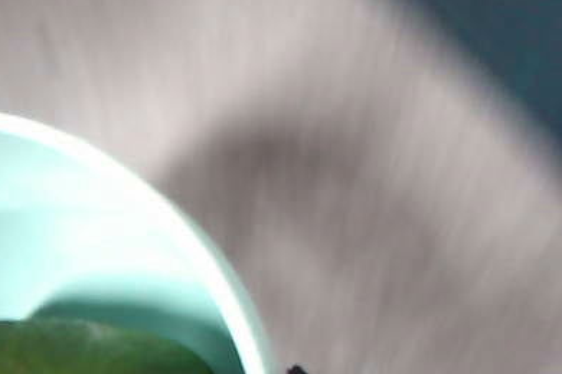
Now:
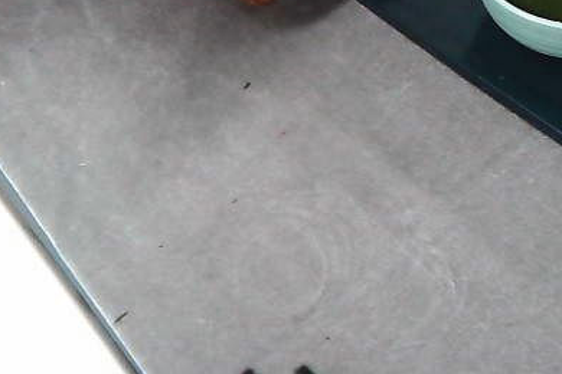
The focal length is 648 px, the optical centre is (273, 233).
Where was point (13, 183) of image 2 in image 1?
out of view
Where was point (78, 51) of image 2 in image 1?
out of view
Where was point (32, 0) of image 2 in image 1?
out of view
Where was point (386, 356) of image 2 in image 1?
out of view
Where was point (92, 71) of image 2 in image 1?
out of view
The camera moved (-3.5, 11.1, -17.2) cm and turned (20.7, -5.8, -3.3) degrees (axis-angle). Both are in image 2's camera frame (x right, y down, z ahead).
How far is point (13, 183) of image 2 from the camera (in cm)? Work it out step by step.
Same point in image 1: out of view, so can't triangulate
Depth by eye ~ 42.0 cm
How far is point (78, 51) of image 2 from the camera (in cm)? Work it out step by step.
Same point in image 1: out of view, so can't triangulate
Depth by eye ~ 44.6 cm
